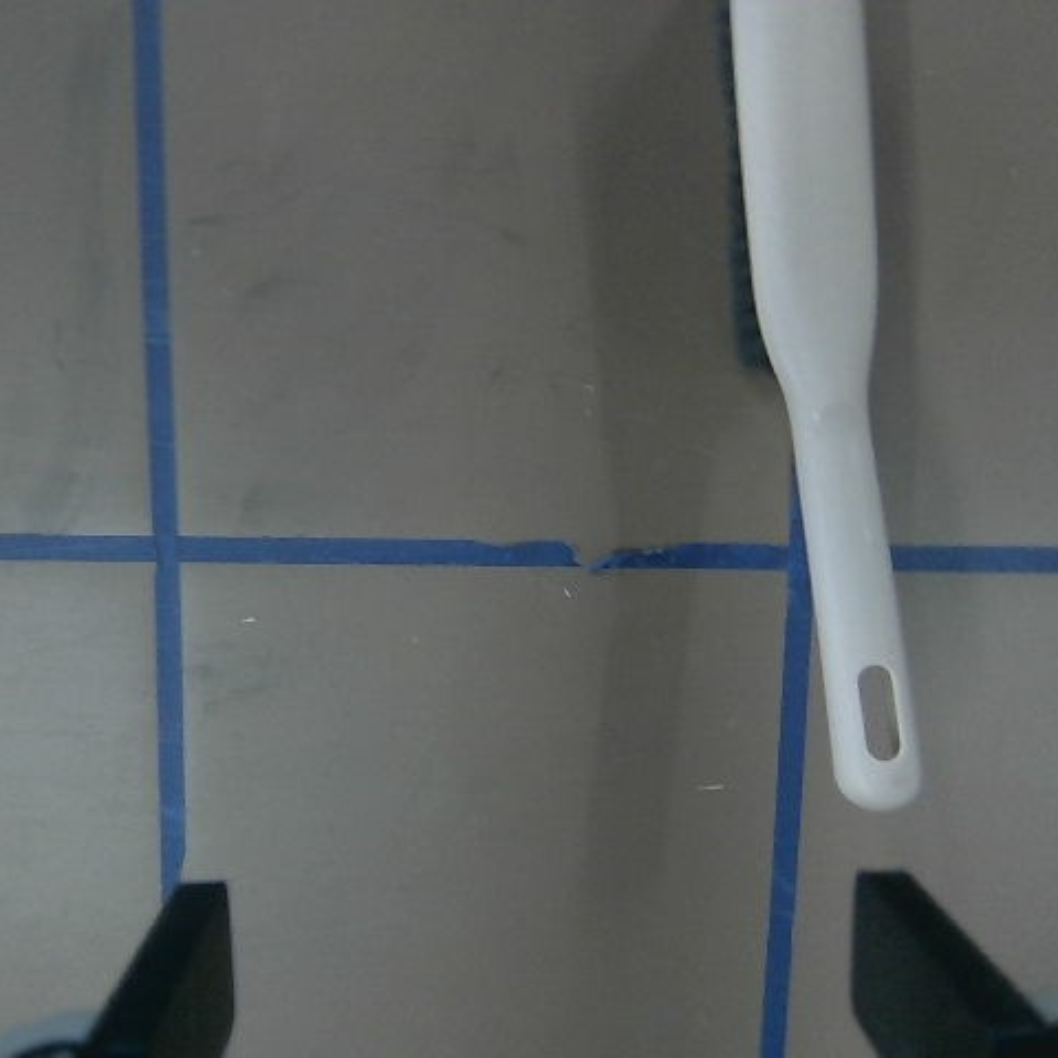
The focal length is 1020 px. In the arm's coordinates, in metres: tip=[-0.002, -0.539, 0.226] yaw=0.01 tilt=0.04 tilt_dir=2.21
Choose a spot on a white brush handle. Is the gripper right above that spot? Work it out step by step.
White brush handle: pixel (849, 563)
Going straight down, the gripper lands at: (508, 644)
Offset right in the picture ≈ 0.102 m
Offset up in the picture ≈ 0.037 m
Picture right, in the arm's axes = (cos(yaw), sin(yaw)) = (cos(0.01), sin(0.01)) = (1.000, 0.010)
Picture up, in the arm's axes = (-sin(yaw), cos(yaw)) = (-0.010, 1.000)
Move = offset right * picture right + offset up * picture up = 0.102 * (1.000, 0.010) + 0.037 * (-0.010, 1.000) = (0.102, 0.038) m
Goal = tip + move = (-0.002, -0.539) + (0.102, 0.038) = (0.100, -0.501) m
Distance to move = sqrt(0.102^2 + 0.038^2) = 0.109 m
Lined up (within 0.02 m)? 0.109 >= 0.02, so no
